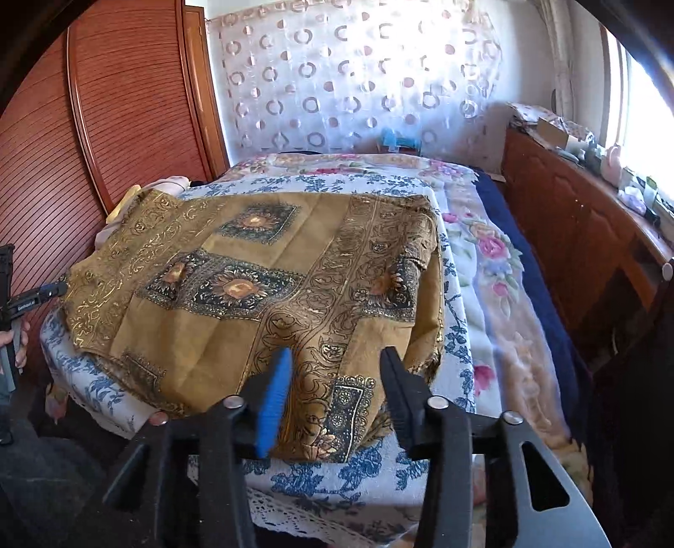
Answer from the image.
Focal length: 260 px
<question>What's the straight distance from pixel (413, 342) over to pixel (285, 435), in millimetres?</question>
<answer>106 millimeters</answer>
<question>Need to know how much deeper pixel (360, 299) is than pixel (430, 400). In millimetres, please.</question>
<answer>138 millimeters</answer>
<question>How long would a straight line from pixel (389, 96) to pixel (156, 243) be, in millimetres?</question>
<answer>1815 millimeters</answer>
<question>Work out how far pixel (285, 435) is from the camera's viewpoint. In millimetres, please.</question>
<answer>139 millimeters</answer>
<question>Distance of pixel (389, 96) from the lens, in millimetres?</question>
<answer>1457 millimeters</answer>
